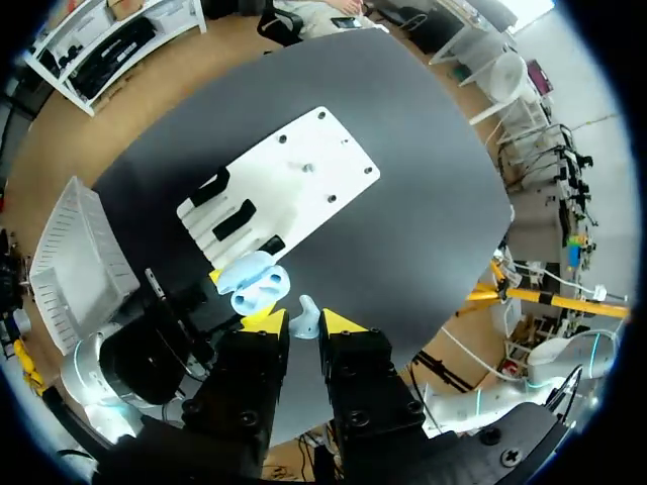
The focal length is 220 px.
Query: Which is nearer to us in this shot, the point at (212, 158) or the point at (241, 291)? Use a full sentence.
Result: Of the two, the point at (212, 158) and the point at (241, 291), the one nearest the camera is the point at (241, 291).
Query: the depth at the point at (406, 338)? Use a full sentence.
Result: The camera's distance to the point at (406, 338) comes out to 34.8 centimeters.
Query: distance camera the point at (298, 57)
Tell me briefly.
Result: The depth at the point at (298, 57) is 32.4 centimeters.
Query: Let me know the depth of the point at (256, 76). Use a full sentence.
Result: In camera coordinates, the point at (256, 76) has a depth of 31.0 centimeters.
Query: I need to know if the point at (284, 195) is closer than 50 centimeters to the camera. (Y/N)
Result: Y
